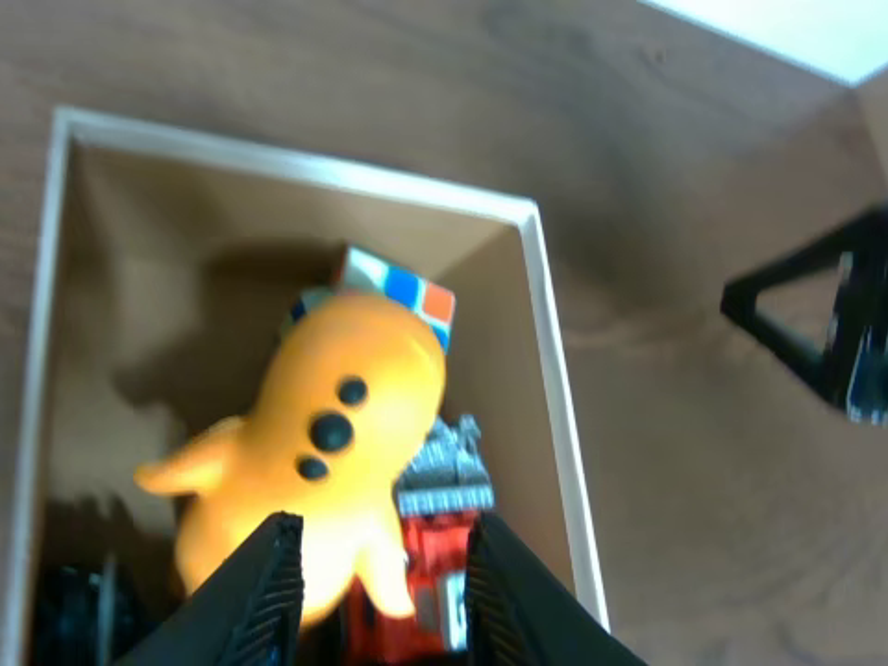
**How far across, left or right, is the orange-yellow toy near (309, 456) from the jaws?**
Left 1.9 cm

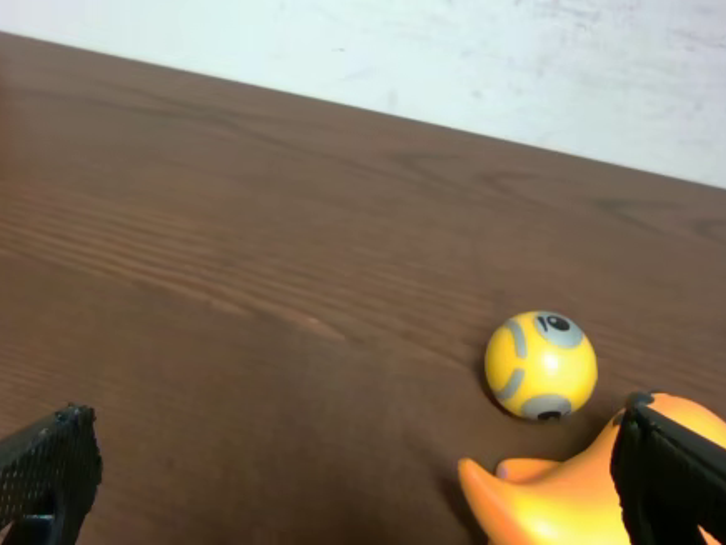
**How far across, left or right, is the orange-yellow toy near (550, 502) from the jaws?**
Right 7.7 cm

